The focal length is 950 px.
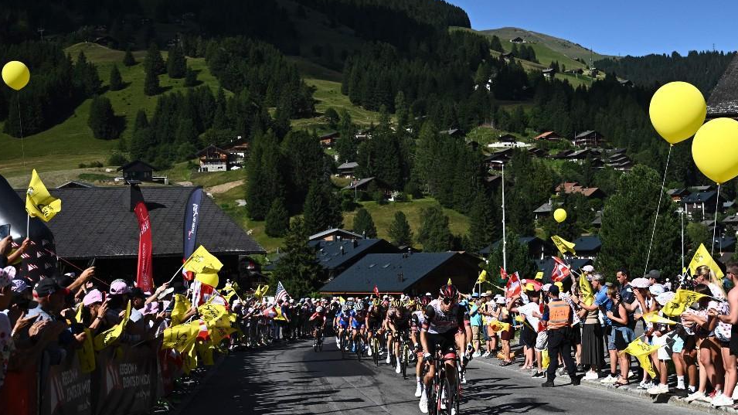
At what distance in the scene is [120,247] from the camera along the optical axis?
48.4 m

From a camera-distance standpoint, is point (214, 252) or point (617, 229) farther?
point (617, 229)

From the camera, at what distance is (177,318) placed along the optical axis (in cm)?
1482

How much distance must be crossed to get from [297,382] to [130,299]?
8.75 m

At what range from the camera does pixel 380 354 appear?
30.1 meters

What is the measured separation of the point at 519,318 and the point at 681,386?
8295 mm

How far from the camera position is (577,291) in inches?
783

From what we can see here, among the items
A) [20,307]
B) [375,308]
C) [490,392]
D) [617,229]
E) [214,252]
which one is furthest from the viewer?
[617,229]

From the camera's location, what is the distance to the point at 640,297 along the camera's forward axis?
1678 centimetres

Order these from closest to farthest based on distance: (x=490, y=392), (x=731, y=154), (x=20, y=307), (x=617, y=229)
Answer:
1. (x=20, y=307)
2. (x=731, y=154)
3. (x=490, y=392)
4. (x=617, y=229)

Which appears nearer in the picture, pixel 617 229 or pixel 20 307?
pixel 20 307

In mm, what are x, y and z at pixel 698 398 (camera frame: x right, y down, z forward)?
(4836, 2798, 13978)

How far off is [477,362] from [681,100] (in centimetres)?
1397

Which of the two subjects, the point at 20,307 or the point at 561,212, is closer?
the point at 20,307

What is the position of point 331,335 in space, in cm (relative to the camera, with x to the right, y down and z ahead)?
(-253, 874, 6477)

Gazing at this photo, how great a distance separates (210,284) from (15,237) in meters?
4.21

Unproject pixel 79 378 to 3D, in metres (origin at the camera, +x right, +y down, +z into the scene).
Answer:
(-3.02, 1.78, 9.90)

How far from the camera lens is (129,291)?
12.6 m

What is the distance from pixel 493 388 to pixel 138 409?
7909mm

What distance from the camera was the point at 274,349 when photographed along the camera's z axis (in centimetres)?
3972

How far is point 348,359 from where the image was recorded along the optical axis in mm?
30024

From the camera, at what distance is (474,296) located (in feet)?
109

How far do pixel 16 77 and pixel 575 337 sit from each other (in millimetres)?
12186
